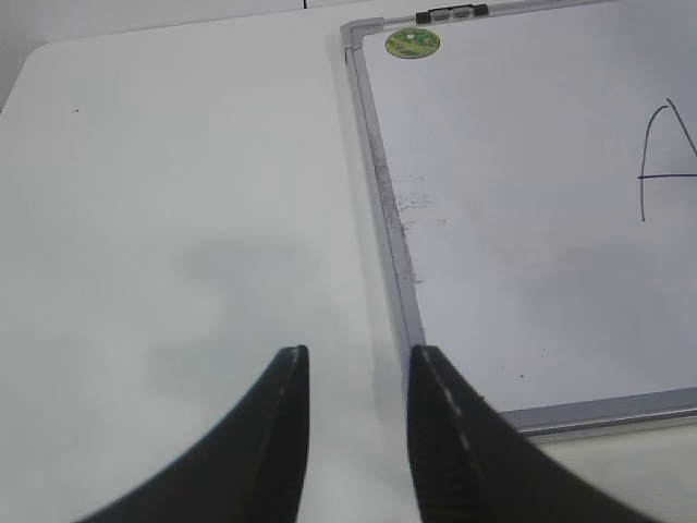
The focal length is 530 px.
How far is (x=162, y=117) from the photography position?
1.686ft

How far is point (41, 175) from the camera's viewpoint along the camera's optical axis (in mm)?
474

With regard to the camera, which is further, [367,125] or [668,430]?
[367,125]

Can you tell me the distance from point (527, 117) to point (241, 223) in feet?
0.852

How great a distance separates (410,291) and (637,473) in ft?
0.534

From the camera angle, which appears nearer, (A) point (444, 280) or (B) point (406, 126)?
(A) point (444, 280)

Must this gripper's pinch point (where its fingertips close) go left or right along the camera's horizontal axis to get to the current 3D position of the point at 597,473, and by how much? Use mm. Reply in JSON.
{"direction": "right", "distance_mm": 130}

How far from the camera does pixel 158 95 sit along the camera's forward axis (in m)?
0.536

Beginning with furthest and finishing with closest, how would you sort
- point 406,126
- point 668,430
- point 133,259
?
point 406,126 > point 133,259 > point 668,430

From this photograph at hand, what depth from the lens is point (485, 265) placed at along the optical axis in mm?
372

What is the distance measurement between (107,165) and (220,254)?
158 millimetres

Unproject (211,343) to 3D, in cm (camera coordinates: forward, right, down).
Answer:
(35.5, -9.0, 6.6)

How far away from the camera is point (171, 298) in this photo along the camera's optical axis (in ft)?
1.248

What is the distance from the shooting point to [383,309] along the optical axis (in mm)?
360

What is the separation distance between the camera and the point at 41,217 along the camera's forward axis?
442 millimetres

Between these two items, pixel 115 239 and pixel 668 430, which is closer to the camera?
pixel 668 430

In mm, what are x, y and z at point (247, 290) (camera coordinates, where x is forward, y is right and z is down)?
(379, -72, 33)

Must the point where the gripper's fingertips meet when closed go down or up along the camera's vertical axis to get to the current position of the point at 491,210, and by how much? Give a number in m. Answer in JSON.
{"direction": "up", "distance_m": 0.060}

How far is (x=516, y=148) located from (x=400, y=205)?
0.368 feet

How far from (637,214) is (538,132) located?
107mm

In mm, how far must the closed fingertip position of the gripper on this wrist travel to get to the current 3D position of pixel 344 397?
212

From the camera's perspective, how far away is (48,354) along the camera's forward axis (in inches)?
14.17

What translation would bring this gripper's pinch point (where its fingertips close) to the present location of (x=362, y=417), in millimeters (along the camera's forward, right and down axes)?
(196, 5, 67)

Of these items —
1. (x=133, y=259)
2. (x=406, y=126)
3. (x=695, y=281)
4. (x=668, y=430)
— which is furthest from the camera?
(x=406, y=126)

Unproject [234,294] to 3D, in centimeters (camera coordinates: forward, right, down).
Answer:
(37.8, -8.1, 3.6)

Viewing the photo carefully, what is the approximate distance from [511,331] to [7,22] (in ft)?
2.074

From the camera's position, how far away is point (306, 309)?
365mm
